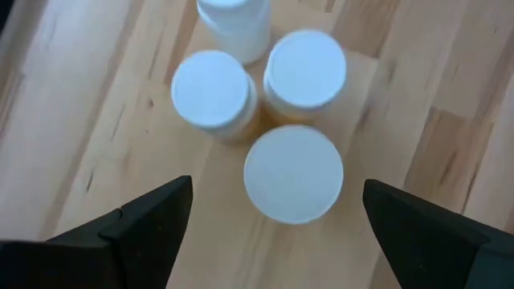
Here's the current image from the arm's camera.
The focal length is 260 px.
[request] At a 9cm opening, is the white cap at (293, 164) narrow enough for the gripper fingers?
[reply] Yep.
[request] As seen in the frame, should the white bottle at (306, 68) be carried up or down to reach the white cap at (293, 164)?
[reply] Down.
